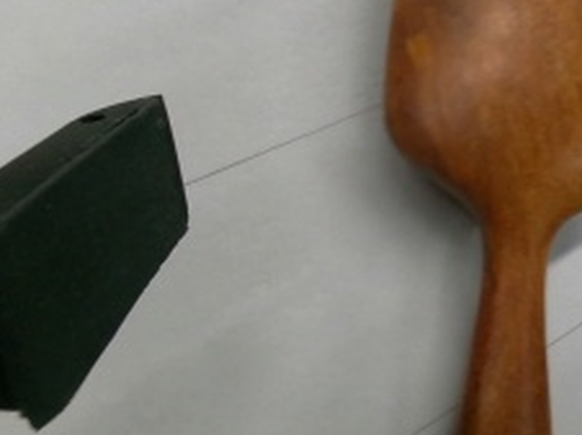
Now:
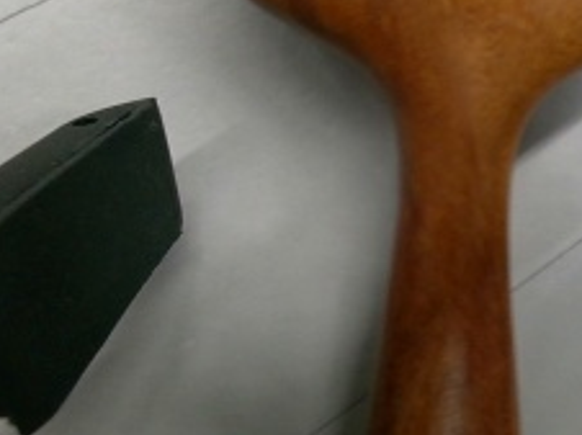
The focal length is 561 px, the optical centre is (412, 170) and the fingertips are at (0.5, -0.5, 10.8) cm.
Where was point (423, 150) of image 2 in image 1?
[500, 247]
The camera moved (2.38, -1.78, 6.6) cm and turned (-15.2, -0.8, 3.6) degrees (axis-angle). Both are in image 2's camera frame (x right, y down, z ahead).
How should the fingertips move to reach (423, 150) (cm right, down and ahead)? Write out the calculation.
Same point in image 1: (500, 247)
Lens distortion: small
Without the rotation = (500, 247) rotated by (15.2, 0.8, -3.6) degrees = (508, 91)
Shift in x = 508 - 423 = 85 px
Pixels from centre = 508 - 412 = 96 px
Depth = (focal length × move right - pixels from centre × move ahead) / shift = (561 × 2.38 - 96 × 6.6) / 85 = (1335.18 - 633.6) / 85 = 701.58 / 85 = 8.3 cm
Right of the camera = (x - centre x) × depth / focal length = (423 - 412) × 8.3 / 561 = 0.2 cm
Down from the camera = (y - centre y) × depth / focal length = (150 - 170) × 8.3 / 561 = -0.3 cm
Offset = (right, down, depth) - fingertips = (0.2, -0.3, 8.3) - (0.5, -0.5, 10.8) = (-0.3, 0.2, -2.5) cm
Between the fingers? yes
